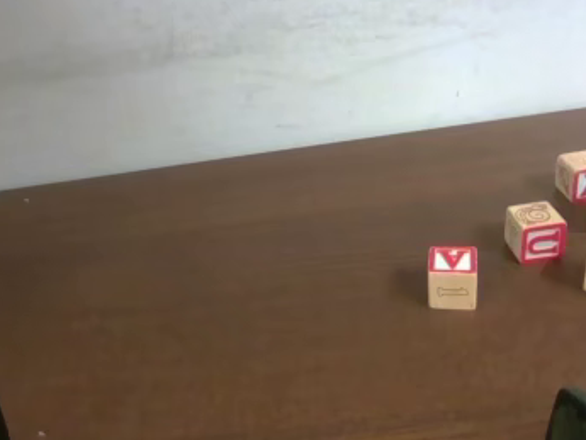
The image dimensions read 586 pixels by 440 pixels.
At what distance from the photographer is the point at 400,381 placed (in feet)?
1.052

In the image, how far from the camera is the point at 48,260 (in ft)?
1.658

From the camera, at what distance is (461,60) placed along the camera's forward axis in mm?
592

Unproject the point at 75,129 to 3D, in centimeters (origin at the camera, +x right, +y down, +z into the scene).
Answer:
(-25.5, -10.5, 64.2)

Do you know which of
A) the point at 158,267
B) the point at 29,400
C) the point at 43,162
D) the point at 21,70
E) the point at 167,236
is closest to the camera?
the point at 29,400

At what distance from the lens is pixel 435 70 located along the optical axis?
23.53 inches

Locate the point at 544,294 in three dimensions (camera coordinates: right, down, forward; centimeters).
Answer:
(16.5, 4.9, 36.4)

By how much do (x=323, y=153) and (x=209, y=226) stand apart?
6.68 inches

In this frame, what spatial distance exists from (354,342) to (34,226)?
15.17 inches

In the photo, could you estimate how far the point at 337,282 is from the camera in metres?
0.411

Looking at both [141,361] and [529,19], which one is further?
[529,19]

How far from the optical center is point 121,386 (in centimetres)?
35.0

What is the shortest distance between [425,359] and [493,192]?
209 mm

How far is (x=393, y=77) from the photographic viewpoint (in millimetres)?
603

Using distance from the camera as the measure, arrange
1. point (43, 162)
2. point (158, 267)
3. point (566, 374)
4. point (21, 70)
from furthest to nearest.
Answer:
point (43, 162) → point (21, 70) → point (158, 267) → point (566, 374)

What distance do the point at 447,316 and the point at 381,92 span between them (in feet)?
1.062

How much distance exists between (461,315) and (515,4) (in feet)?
1.193

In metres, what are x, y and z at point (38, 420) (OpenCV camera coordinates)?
(-0.158, 0.124, 0.334)

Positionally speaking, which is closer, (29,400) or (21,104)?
(29,400)

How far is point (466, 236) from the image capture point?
0.435 m

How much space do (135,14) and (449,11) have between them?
1.064 ft

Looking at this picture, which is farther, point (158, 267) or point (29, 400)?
point (158, 267)

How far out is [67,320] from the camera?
421mm
